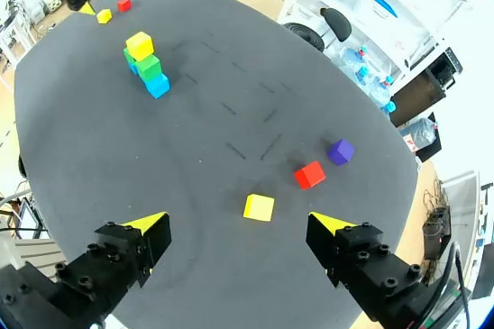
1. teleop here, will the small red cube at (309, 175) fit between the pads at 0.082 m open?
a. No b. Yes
b. Yes
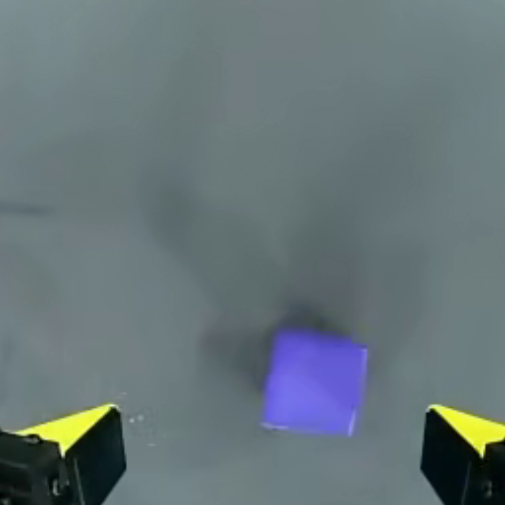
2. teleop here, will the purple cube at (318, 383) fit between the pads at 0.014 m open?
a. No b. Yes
a. No
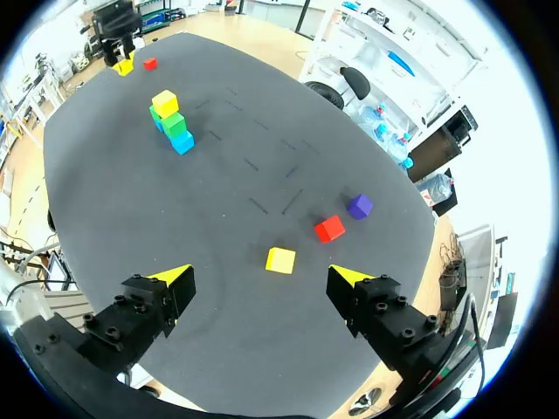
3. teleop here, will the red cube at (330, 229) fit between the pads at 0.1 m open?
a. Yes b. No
a. Yes
